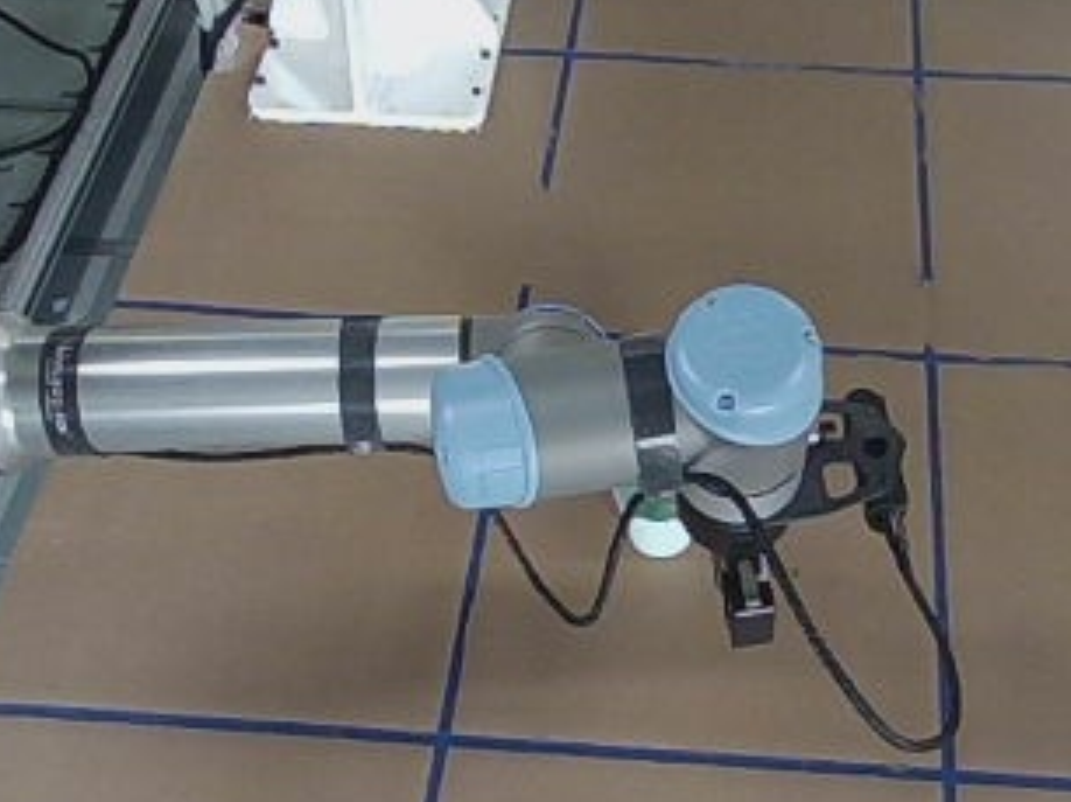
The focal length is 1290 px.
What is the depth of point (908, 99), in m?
1.45
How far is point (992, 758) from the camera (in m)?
1.02
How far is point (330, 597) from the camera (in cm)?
109.4
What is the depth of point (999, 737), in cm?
102.5
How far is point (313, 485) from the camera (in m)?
1.16
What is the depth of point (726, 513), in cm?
72.1
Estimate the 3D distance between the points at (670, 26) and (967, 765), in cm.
90.6
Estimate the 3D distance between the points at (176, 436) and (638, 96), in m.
0.82
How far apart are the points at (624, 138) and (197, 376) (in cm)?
75.4
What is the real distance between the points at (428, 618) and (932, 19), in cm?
91.1
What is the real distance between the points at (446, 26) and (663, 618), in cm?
72.5
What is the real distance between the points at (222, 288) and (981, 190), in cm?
78.4
